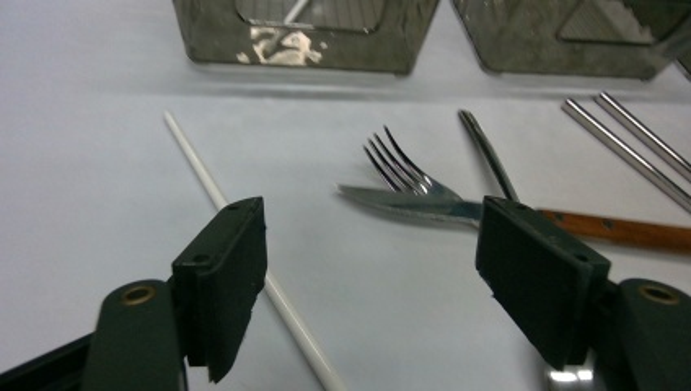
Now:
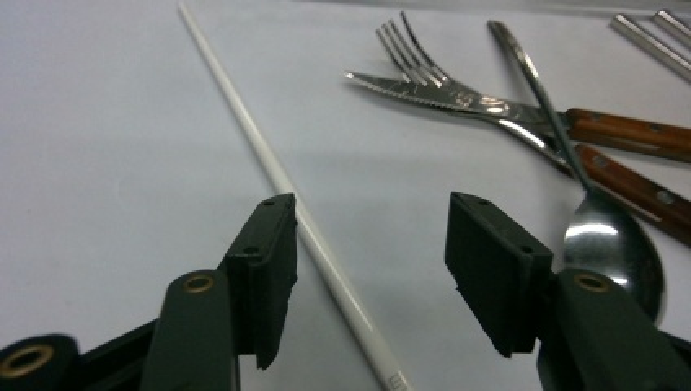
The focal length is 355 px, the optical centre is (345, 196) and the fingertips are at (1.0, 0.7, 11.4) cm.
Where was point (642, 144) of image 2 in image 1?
[600, 239]
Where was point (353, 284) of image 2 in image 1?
out of view
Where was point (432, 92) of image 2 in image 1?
[418, 202]
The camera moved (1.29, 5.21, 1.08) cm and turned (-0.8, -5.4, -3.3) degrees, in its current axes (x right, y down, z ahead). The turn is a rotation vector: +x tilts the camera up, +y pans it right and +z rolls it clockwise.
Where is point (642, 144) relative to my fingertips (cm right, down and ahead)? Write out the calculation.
Match in image 1: (600, 239)
Lens distortion: small
With the camera's turn undone = (600, 239) rotated by (0.8, 5.4, 3.3) degrees = (651, 254)
Parallax in y = 254 − 144 = 110 px
Pixels from centre = 254 − 196 = 58 px
Depth = (focal length × move down − pixels from centre × move ahead) / parallax = (355 × 5.21 − 58 × 1.08) / 110 = (1849.55 − 62.64) / 110 = 1786.91 / 110 = 16.2 cm
Right of the camera ≈ 13.7 cm
Down from the camera ≈ -2.4 cm
Offset = (right, down, depth) − fingertips = (13.7, -2.4, 16.2) − (1.0, 0.7, 11.4) = (12.7, -3.1, 4.8) cm
Is that point where the fingertips would close? no
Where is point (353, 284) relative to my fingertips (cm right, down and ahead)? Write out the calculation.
Match in image 1: out of view, so can't triangulate
Estimated depth ≈ 12.3 cm
Right of the camera = (x − centre x) × depth / focal length = (353 − 345) × 12.3 / 355 = 0.3 cm
Down from the camera = (y − centre y) × depth / focal length = (284 − 196) × 12.3 / 355 = 3.0 cm
Offset = (right, down, depth) − fingertips = (0.3, 3.0, 12.3) − (1.0, 0.7, 11.4) = (-0.7, 2.3, 0.9) cm
Is that point where the fingertips would close? no
